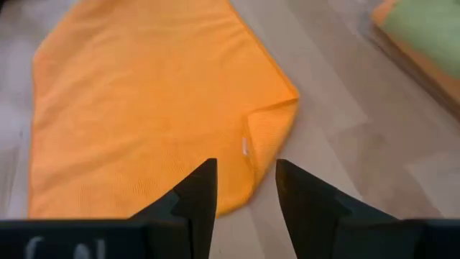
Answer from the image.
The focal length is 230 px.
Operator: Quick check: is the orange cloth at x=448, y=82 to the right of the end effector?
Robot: Yes
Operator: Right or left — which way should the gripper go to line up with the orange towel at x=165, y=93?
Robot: Left
